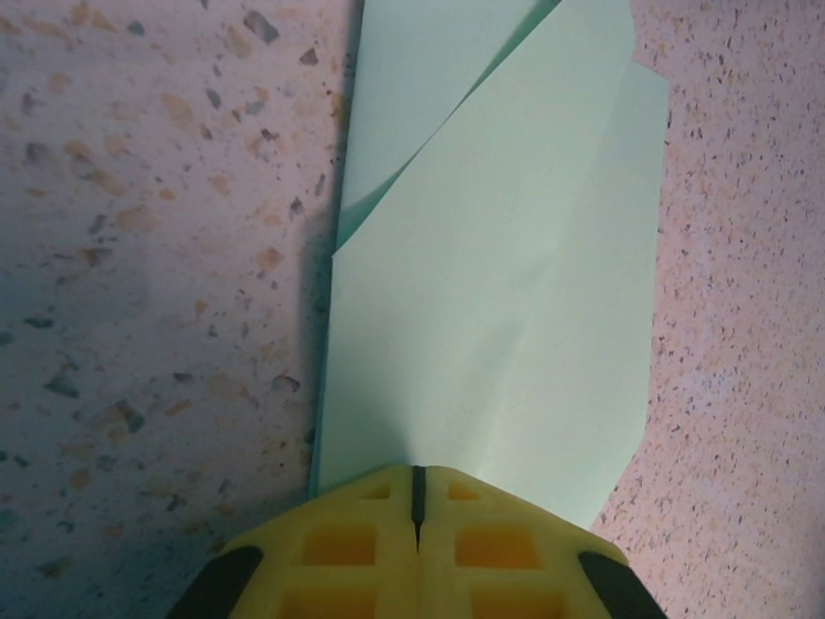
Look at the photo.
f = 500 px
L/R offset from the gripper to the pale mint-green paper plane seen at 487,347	1.4 centimetres right
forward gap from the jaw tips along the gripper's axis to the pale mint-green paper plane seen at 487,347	2.0 centimetres
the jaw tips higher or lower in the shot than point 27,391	lower
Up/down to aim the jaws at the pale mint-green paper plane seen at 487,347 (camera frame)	up
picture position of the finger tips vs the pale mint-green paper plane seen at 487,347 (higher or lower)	lower
